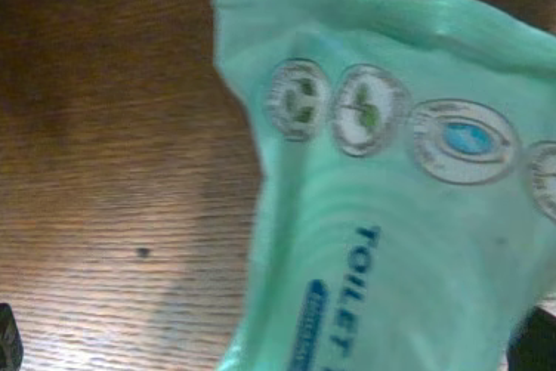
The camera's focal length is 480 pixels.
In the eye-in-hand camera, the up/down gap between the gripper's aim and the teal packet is 4 centimeters up.
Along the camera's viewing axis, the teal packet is 7 centimeters out.
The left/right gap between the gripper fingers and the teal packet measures 3 centimeters to the right.
